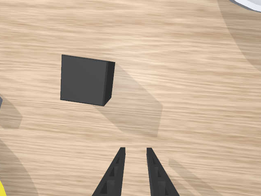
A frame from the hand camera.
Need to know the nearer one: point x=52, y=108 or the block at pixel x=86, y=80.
The block at pixel x=86, y=80.

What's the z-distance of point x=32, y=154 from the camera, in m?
Maybe 0.156 m.

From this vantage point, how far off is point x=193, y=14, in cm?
I'd estimate 11.9 cm.

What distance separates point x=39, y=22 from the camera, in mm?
127 mm, roughly.

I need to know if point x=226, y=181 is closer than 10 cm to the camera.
No.

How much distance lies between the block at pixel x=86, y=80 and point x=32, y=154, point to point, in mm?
That's roughly 115 mm.

